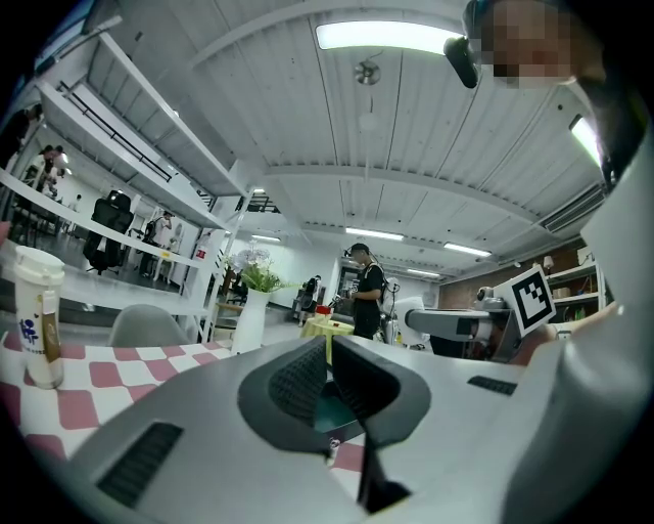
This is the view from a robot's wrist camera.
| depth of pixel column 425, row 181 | 181 centimeters. |
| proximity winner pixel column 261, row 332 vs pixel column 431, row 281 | Pixel column 261, row 332. |
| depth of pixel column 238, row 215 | 145 centimeters. |
